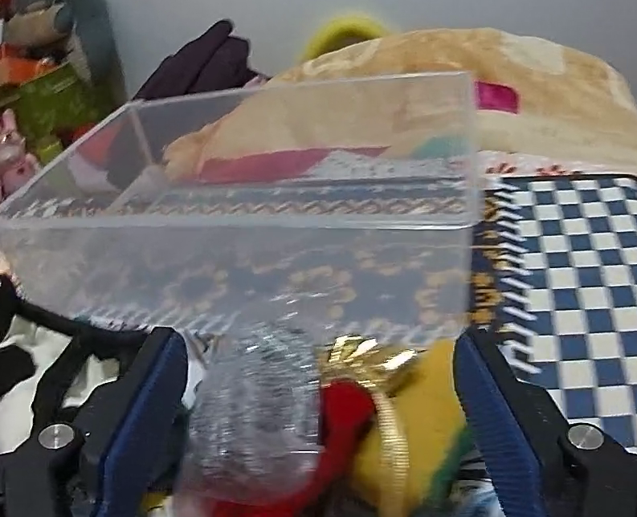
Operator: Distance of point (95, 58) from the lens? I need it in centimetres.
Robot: 156.1 centimetres
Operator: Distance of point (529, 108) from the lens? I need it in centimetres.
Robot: 68.6 centimetres
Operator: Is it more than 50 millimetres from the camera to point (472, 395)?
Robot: yes
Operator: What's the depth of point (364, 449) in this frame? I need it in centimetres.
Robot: 14.1 centimetres
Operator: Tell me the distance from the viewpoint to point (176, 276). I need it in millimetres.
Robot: 221 millimetres
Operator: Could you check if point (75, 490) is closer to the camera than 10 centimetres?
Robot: yes
